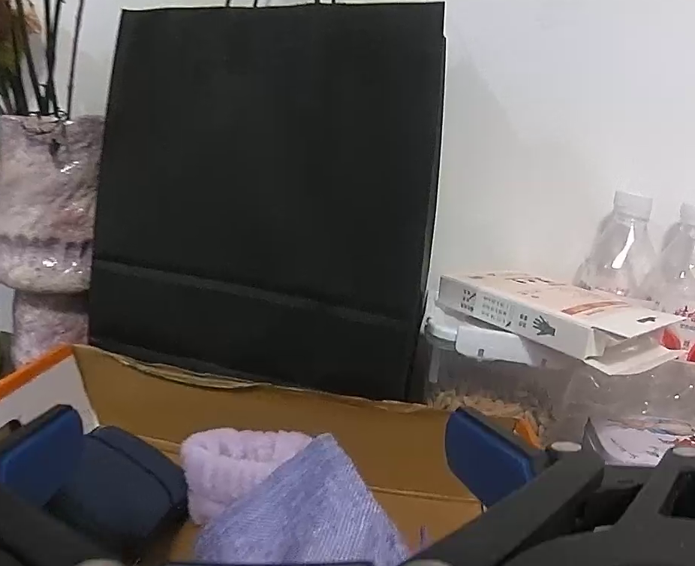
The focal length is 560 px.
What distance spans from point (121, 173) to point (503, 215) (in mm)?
300

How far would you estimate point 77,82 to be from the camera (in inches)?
19.32

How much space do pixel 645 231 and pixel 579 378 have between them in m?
0.13

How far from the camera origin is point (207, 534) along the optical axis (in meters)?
0.26

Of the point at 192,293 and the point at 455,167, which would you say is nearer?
the point at 192,293

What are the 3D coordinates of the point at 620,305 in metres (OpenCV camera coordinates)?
(0.184, 0.015, 0.343)

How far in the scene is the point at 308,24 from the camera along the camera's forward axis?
1.101 ft

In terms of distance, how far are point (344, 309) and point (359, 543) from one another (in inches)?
6.88

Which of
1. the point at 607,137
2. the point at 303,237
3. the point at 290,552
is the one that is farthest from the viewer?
the point at 607,137

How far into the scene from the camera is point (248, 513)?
0.27 m

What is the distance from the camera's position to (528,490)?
77mm

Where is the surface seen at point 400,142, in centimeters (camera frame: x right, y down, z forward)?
(3.3, -8.4, 33.0)

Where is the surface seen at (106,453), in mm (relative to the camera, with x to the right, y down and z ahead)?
(-119, 87, 253)

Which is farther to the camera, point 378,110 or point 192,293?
point 192,293

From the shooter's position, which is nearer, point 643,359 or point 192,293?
point 643,359

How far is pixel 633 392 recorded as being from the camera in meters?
0.39

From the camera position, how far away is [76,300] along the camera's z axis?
1.408 feet

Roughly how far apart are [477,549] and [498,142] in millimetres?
408

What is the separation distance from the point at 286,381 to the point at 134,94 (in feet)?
0.77

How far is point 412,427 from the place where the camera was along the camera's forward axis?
353 millimetres

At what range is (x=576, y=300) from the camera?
13.59 inches

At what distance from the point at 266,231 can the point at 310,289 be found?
0.05 metres

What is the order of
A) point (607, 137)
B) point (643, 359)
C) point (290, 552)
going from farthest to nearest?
1. point (607, 137)
2. point (643, 359)
3. point (290, 552)
